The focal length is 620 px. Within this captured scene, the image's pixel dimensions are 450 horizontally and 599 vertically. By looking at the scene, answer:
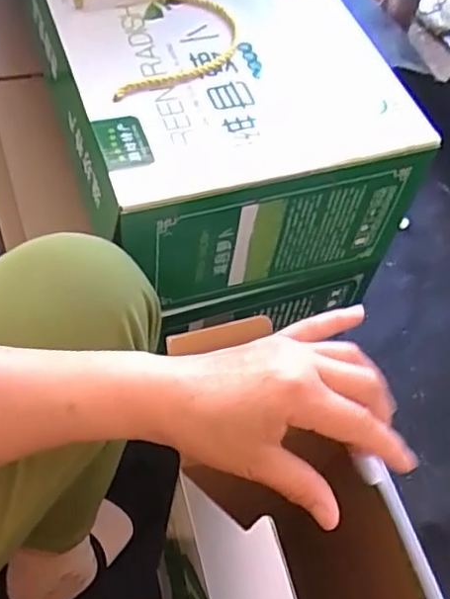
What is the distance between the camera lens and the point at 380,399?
0.345 metres

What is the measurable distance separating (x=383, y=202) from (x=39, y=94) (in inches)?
17.10

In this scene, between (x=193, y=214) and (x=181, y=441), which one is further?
(x=193, y=214)

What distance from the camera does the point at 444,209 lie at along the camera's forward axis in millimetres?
1124

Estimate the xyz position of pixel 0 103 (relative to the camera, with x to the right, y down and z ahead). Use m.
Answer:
(-0.270, -0.230, 0.762)

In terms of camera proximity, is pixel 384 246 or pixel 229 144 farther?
pixel 384 246

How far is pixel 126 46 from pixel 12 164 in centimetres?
28.8

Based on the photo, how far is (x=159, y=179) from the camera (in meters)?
0.492

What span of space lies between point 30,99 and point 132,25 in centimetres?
23.1

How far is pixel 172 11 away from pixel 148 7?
0.071 ft

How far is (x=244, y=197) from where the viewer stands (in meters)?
0.491

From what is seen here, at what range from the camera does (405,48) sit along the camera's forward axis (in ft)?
4.034

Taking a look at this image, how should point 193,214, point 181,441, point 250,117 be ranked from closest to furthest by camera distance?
1. point 181,441
2. point 193,214
3. point 250,117

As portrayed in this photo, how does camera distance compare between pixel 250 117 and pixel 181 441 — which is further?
pixel 250 117

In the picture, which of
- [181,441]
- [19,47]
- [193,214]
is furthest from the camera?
[19,47]

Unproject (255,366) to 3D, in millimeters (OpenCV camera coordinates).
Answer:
(16, 37, 333)

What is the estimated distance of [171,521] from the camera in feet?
1.606

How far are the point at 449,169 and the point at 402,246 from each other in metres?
0.188

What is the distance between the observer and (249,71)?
572 mm

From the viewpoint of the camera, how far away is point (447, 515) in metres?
0.770

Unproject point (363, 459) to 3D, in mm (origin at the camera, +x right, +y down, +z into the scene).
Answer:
(79, 93, 360)

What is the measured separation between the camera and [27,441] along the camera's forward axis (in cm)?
33.6
